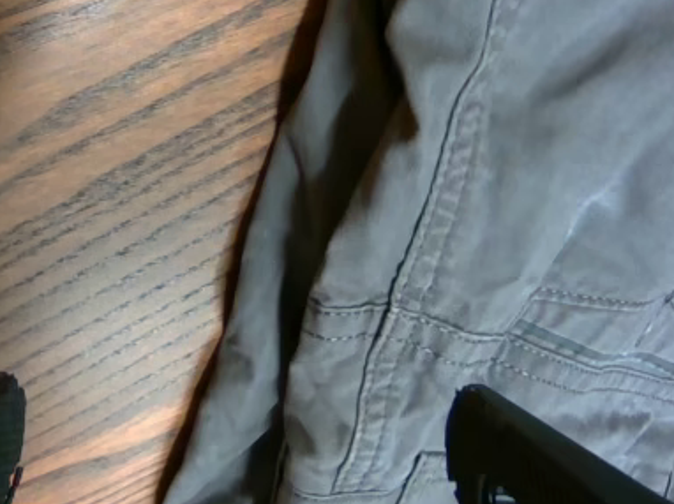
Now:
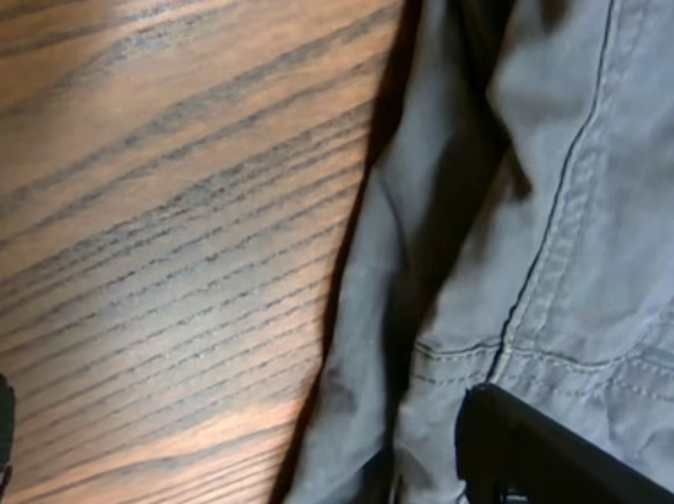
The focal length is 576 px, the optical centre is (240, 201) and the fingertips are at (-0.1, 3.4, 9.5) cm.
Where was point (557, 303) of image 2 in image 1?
[443, 263]
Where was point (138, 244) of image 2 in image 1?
[43, 242]
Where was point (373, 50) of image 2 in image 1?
[269, 32]
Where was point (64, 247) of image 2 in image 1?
out of view
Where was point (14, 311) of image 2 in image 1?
out of view
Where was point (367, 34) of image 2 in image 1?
[261, 17]
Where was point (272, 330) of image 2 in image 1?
[193, 320]
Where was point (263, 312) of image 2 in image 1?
[182, 303]
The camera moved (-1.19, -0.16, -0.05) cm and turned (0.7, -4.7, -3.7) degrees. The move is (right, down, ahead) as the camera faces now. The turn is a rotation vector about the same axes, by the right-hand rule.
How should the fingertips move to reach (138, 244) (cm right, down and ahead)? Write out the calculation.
Same point in image 1: (43, 242)
Lens distortion: small
With the camera's turn undone = (43, 242) rotated by (-0.7, 4.7, 3.7) degrees = (92, 237)
Shift in x = 92 − 138 = -46 px
Pixels from centre = 92 − 240 = -148 px
Depth = (focal length × move right − pixels from centre × move ahead) ÷ shift = (576 × (-1.19) − (-148) × (-0.05)) ÷ (-46) = (-685.44 − 7.4) ÷ (-46) = -692.84 ÷ (-46) = 15.1 cm
Right of the camera = (x − centre x) × depth ÷ focal length = (138 − 240) × 15.1 ÷ 576 = -2.7 cm
Down from the camera = (y − centre y) × depth ÷ focal length = (244 − 201) × 15.1 ÷ 576 = 1.1 cm
From the fingertips = (right, down, depth) − fingertips = (-2.7, 1.1, 15.1) − (-0.1, 3.4, 9.5) = (-2.6, -2.3, 5.6) cm
Between the fingers? no
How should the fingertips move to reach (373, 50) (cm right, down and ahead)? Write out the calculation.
Same point in image 1: (269, 32)
Lens distortion: small
With the camera's turn undone = (269, 32) rotated by (-0.7, 4.7, 3.7) degrees = (327, 42)
Shift in x = 327 − 373 = -46 px
Pixels from centre = 327 − 240 = 87 px
Depth = (focal length × move right − pixels from centre × move ahead) ÷ shift = (576 × (-1.19) − 87 × (-0.05)) ÷ (-46) = (-685.44 − (-4.35)) ÷ (-46) = -681.09 ÷ (-46) = 14.8 cm
Right of the camera = (x − centre x) × depth ÷ focal length = (373 − 240) × 14.8 ÷ 576 = 3.4 cm
Down from the camera = (y − centre y) × depth ÷ focal length = (50 − 201) × 14.8 ÷ 576 = -3.9 cm
From the fingertips = (right, down, depth) − fingertips = (3.4, -3.9, 14.8) − (-0.1, 3.4, 9.5) = (3.5, -7.3, 5.3) cm
Between the fingers? no
